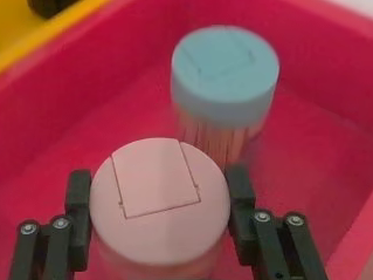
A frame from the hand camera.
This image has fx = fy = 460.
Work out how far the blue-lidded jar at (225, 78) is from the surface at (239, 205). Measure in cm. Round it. That's roughly 6cm.
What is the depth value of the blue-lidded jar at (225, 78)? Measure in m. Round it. It's roughly 0.20m from the lens.
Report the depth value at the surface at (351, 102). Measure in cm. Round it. I'd estimate 28cm.
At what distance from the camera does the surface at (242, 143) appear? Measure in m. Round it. Its depth is about 0.22m.
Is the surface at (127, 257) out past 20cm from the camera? No
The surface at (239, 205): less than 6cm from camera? No
